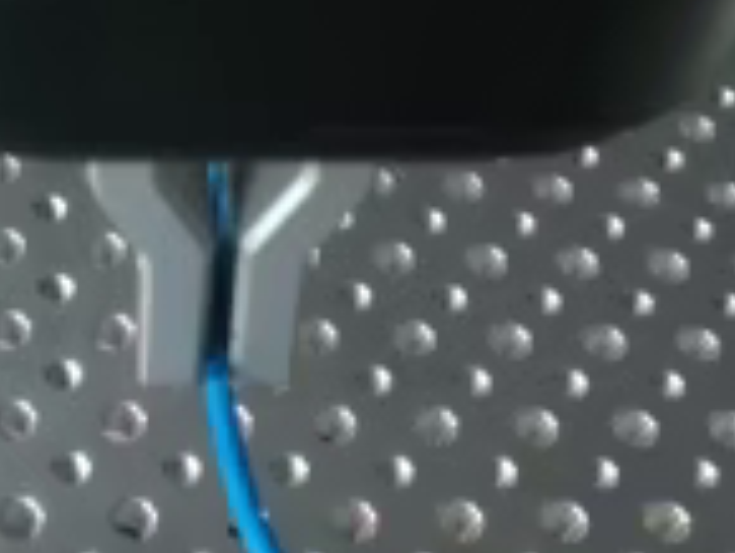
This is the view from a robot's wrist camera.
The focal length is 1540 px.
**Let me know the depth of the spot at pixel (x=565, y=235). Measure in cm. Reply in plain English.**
Measured from the camera, the spot at pixel (x=565, y=235) is 33.6 cm away.

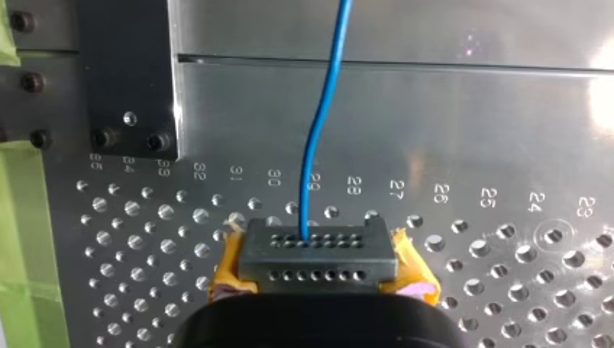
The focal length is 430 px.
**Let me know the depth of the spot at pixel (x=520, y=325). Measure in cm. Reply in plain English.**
Measured from the camera, the spot at pixel (x=520, y=325) is 21.0 cm away.

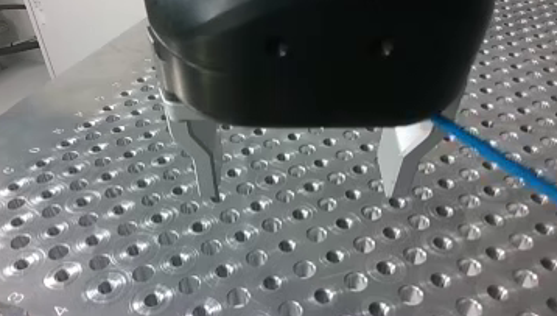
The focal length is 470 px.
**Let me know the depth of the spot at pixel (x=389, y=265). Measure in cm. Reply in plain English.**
Measured from the camera, the spot at pixel (x=389, y=265) is 18.7 cm away.

